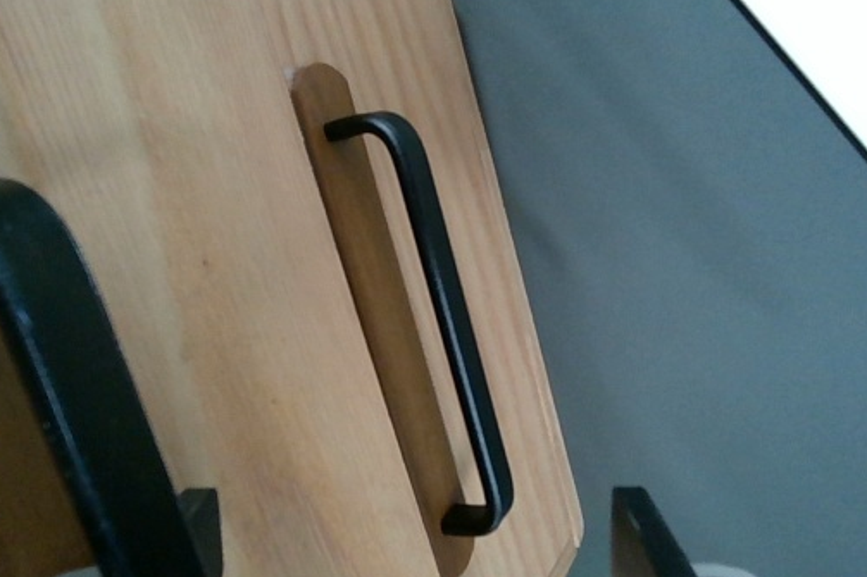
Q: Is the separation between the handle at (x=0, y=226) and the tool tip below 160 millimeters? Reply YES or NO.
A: YES
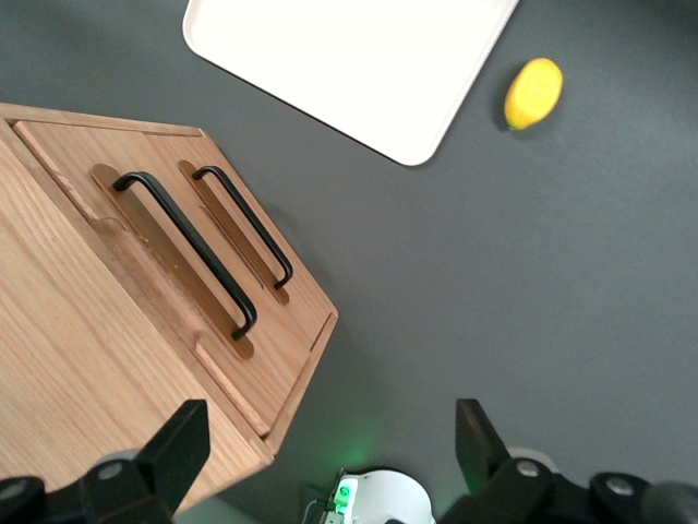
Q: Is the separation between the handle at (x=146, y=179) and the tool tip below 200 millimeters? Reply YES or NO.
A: NO
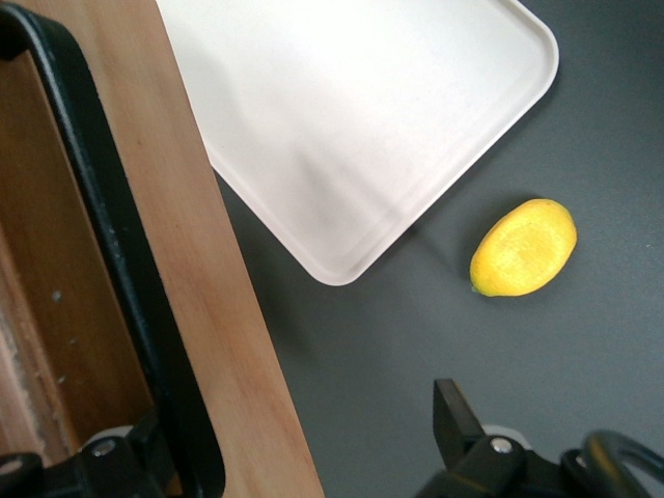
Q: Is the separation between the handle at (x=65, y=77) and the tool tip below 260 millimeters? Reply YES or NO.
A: YES
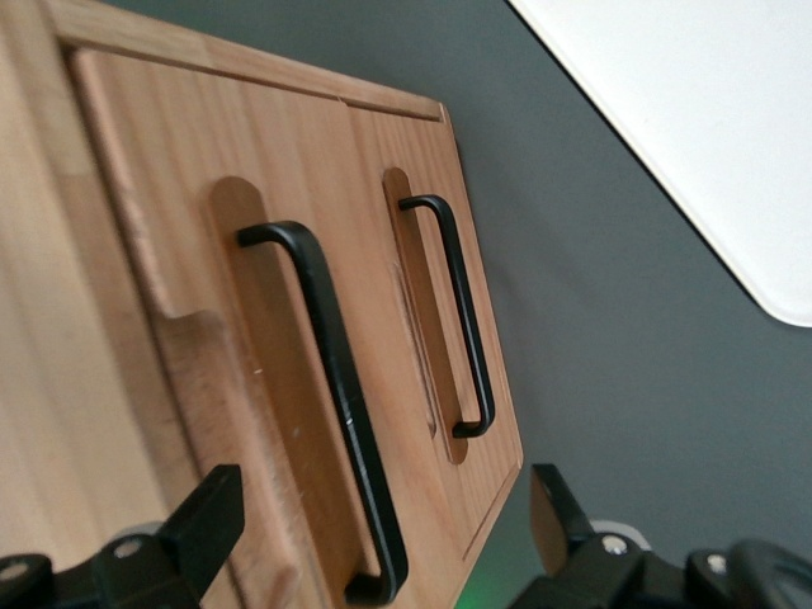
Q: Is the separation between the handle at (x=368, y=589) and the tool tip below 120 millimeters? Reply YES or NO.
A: YES
